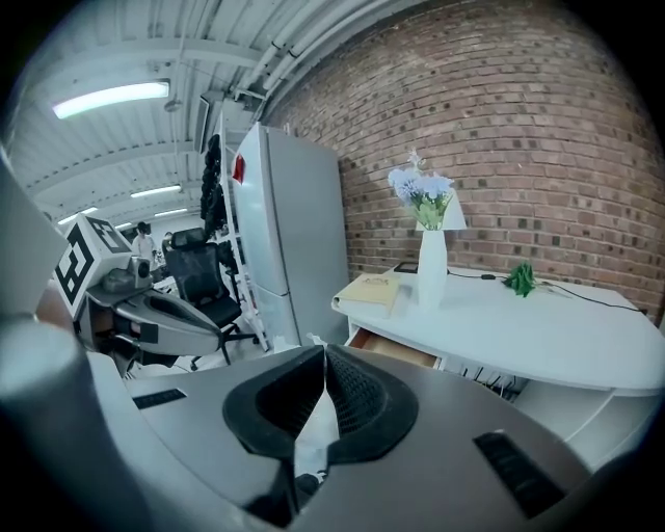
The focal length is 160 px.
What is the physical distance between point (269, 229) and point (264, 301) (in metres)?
0.504

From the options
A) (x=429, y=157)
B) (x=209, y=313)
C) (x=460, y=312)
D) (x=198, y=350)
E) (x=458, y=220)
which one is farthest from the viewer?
(x=209, y=313)

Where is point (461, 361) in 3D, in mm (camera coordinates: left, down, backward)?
(-262, 187, -240)

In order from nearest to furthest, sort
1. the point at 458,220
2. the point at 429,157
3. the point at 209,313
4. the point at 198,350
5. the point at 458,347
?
the point at 198,350
the point at 458,347
the point at 458,220
the point at 429,157
the point at 209,313

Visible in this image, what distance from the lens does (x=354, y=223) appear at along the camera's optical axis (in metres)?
1.002

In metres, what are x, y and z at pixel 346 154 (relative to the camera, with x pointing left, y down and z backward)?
(-0.084, -0.743, -0.873)

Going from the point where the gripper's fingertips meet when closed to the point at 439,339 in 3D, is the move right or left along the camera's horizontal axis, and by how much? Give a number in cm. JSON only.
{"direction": "right", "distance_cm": 23.1}

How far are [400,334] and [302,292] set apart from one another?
1.904 ft

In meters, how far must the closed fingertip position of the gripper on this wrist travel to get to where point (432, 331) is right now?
0.317

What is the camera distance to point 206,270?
46.14 inches

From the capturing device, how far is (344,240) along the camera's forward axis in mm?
1017

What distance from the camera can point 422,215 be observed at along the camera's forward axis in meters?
0.312

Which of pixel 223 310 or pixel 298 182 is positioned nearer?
pixel 298 182

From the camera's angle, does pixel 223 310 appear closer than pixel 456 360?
No

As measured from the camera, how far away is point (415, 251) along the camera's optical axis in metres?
0.791

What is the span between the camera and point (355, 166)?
86.5 cm

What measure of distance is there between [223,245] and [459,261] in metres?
1.518

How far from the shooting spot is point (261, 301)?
0.987m

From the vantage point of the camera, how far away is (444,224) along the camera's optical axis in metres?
0.488

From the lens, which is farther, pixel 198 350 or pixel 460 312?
pixel 460 312

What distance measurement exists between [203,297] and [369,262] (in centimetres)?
144.5

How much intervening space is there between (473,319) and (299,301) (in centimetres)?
73.1

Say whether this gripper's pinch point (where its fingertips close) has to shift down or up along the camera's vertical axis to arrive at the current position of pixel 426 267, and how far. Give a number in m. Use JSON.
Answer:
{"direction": "up", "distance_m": 0.059}

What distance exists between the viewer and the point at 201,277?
114.4cm

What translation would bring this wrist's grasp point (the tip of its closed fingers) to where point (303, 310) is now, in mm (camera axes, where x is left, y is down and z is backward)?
(155, 169, -731)

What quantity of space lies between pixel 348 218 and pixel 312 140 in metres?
0.706

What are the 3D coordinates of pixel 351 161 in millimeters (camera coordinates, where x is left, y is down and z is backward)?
(-115, -681, -868)
